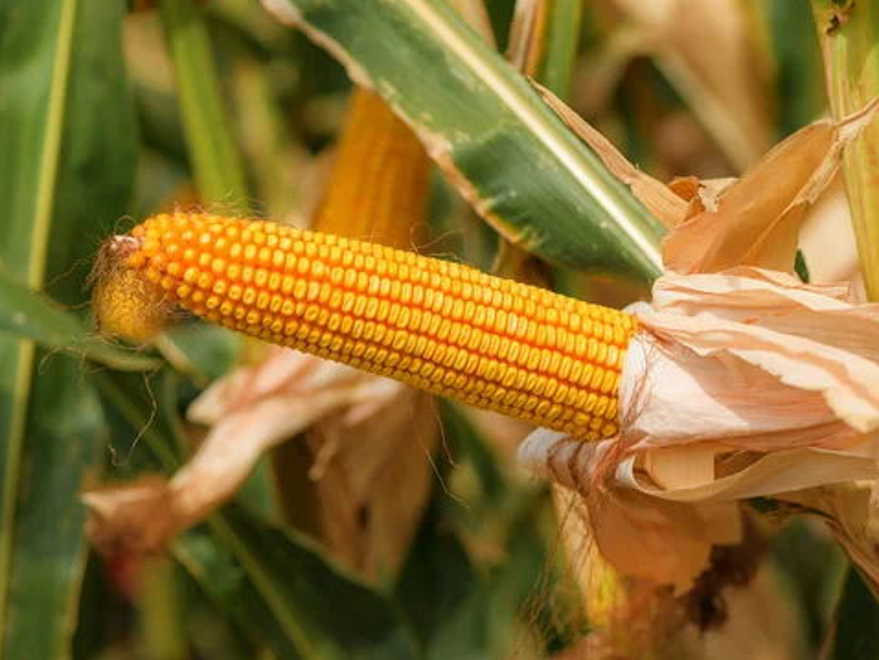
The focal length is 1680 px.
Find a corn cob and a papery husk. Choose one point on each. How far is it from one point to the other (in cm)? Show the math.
Corn cob: at (381, 313), depth ≈ 51.2 cm
Papery husk: at (751, 412), depth ≈ 53.5 cm
Offset across the image ≈ 12.0 cm
Depth offset = 53.5 − 51.2 = 2.3 cm
Distance = √(offset across the image² + depth offset²) = √(12.0² + 2.3²) = 12.2 cm
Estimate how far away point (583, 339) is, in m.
0.542
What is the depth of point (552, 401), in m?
0.544
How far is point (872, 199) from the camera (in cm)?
57.6
